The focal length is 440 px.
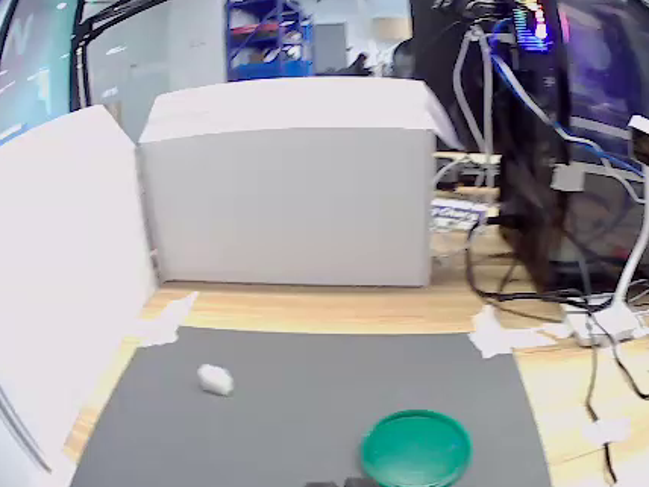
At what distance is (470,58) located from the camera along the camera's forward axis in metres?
0.499

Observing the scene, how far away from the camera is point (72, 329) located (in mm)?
331

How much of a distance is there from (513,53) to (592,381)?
16.44 inches

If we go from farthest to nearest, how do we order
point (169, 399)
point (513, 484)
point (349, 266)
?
point (349, 266)
point (169, 399)
point (513, 484)

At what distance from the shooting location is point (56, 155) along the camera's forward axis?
1.034 feet

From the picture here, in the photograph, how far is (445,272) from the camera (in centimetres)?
54.2

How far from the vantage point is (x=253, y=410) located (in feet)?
1.109

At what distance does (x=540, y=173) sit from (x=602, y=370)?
24.6 cm

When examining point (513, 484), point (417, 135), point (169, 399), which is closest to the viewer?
point (513, 484)

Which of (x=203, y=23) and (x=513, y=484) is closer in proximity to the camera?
(x=513, y=484)

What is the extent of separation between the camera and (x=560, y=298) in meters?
0.439

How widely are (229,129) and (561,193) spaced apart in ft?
1.231

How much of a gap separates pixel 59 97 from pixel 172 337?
2779 mm

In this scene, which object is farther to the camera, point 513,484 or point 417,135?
point 417,135

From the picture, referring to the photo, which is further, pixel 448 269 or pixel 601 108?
pixel 448 269

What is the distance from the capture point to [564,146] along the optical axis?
1.232ft

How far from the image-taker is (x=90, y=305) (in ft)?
1.212

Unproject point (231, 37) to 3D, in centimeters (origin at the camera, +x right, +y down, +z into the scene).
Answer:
(-96.9, -212.7, 377.8)

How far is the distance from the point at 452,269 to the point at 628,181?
0.290 meters

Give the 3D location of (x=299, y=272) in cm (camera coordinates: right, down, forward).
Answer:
(-3.0, 3.4, 52.1)

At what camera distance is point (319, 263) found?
20.16 inches

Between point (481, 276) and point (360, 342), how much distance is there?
201 millimetres

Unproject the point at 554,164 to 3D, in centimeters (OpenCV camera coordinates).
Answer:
(25.2, -8.9, 40.0)
